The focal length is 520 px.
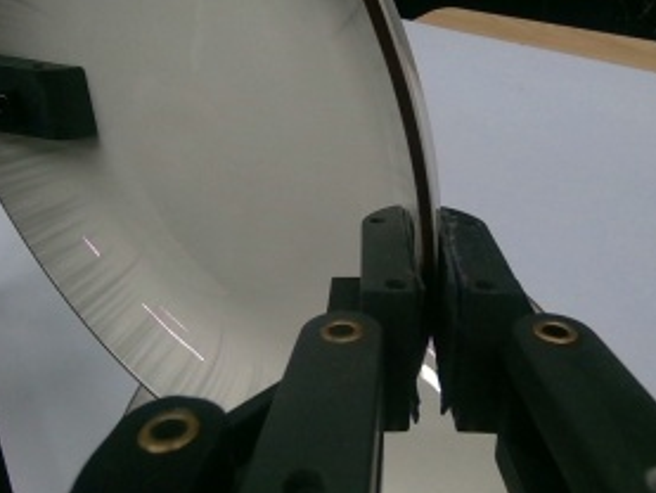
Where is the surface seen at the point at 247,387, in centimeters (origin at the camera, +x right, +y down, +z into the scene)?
(-2.6, 4.6, 17.4)

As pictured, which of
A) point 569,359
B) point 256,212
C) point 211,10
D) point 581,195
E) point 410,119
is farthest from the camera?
point 581,195

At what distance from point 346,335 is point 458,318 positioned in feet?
0.058

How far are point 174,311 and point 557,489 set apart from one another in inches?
6.02

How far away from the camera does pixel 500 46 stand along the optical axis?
0.482 m

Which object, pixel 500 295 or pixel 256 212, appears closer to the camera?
pixel 500 295

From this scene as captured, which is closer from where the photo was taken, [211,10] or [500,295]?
[500,295]

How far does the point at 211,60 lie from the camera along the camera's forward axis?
141 mm

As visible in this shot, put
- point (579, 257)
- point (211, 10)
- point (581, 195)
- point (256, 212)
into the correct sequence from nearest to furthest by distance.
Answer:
point (211, 10), point (256, 212), point (579, 257), point (581, 195)

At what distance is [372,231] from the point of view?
97mm

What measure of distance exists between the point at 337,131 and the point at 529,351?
7.3 centimetres

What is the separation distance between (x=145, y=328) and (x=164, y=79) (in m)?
0.087

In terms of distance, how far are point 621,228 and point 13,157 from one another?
28.7 centimetres

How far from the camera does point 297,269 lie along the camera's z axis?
0.503 ft

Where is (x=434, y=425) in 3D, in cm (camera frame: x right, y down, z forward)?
(4.5, 7.5, 21.3)

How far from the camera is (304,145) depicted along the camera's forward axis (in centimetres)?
13.1

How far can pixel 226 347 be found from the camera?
0.179 m

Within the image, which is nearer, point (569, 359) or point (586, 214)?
point (569, 359)

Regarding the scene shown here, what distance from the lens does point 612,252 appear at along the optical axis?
0.263m

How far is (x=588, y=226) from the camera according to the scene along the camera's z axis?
0.919ft

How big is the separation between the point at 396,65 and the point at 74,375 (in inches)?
10.46

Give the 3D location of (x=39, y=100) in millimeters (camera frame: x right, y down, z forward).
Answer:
(-88, -45, 166)

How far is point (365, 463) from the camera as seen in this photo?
4.9cm
